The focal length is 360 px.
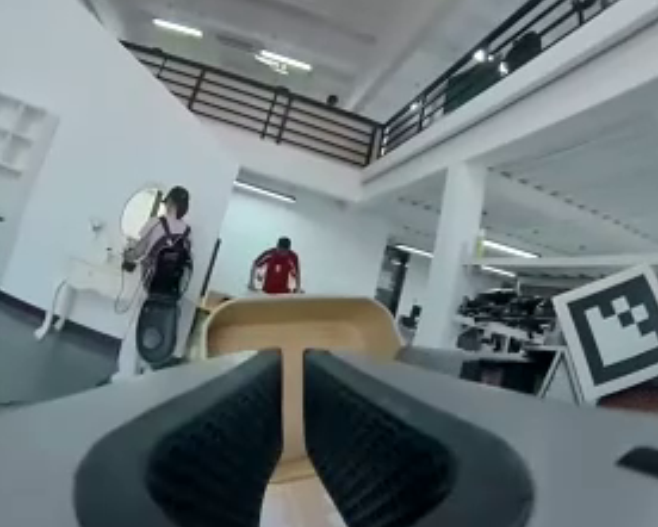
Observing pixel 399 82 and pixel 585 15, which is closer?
pixel 585 15

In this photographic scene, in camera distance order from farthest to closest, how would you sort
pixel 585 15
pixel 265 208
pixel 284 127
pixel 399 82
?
pixel 399 82
pixel 265 208
pixel 284 127
pixel 585 15

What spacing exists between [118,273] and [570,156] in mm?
3871

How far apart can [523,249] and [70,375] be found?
245.90 inches

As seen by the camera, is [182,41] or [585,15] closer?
[585,15]

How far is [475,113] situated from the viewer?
255.0 centimetres

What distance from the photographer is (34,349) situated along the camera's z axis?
2206mm

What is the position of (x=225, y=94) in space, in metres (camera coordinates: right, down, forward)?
(-1.513, -2.468, 4.727)

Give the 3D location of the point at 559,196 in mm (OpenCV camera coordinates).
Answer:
(2592, -640, 3717)

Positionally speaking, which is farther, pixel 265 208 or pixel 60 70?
pixel 265 208

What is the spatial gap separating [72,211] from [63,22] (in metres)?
2.06

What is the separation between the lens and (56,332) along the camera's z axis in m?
2.68

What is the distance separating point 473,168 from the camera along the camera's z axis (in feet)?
9.32

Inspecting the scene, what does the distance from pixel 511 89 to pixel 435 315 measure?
1.74 metres

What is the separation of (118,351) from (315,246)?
3660 mm

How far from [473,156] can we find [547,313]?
135.5 centimetres

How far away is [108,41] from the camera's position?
273.7 centimetres

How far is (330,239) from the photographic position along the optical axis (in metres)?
6.05

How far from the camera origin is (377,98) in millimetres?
7326

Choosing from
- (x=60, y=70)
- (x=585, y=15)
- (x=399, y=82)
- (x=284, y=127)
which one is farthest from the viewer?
(x=399, y=82)

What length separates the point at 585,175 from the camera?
3.00 m

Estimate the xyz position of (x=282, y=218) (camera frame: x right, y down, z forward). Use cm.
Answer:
(-75.6, -73.1, 583.9)

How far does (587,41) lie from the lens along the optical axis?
1517 millimetres
